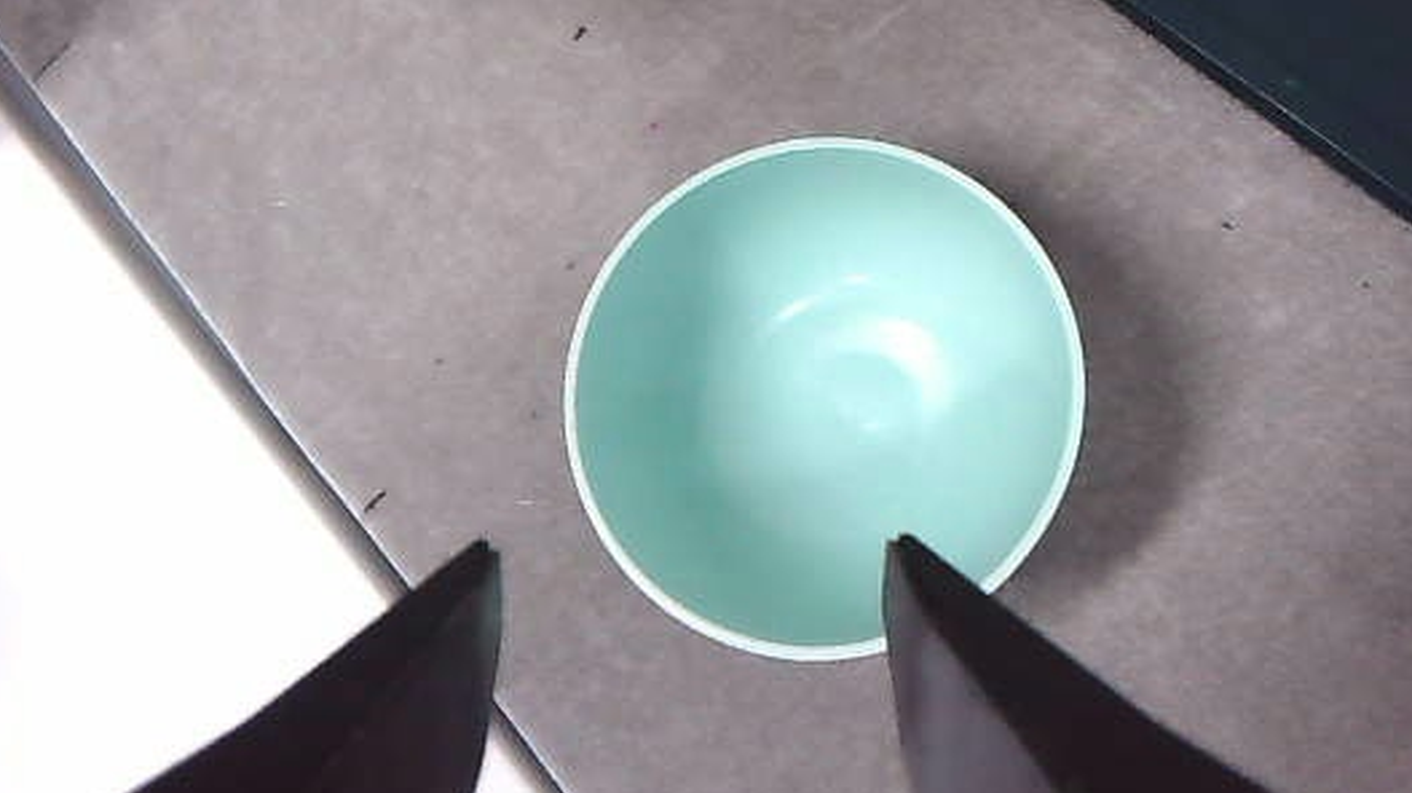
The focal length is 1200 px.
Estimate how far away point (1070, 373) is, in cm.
28.2
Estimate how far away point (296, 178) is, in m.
0.402
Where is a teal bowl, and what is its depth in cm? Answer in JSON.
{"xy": [829, 346], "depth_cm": 33.3}
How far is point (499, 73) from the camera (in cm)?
38.8
